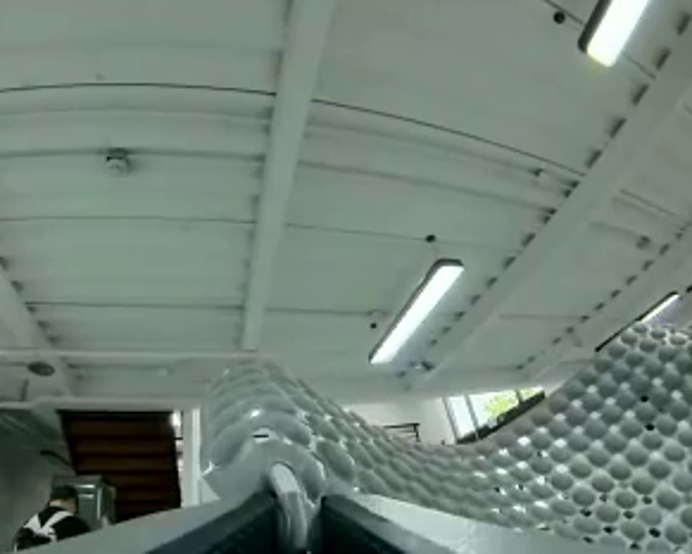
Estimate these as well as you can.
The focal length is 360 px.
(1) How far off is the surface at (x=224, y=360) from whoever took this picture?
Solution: 288 cm
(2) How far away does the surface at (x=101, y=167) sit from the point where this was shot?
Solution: 136 cm
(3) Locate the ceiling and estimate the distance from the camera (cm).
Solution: (x=253, y=32), 115 cm
